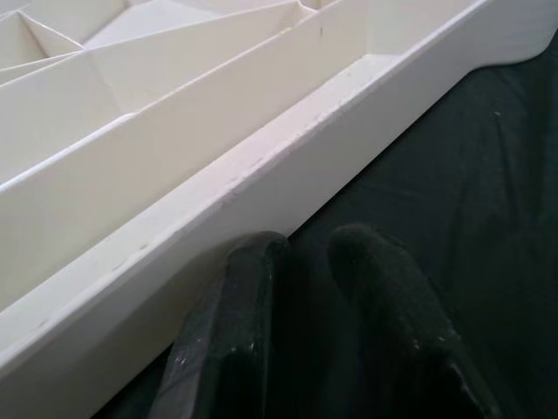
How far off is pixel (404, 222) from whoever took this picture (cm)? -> 11.8 centimeters
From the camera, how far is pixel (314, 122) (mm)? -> 86 millimeters
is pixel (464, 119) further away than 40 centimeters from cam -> No
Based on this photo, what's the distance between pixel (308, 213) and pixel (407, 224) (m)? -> 0.034 meters
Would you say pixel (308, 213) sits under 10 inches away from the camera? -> Yes
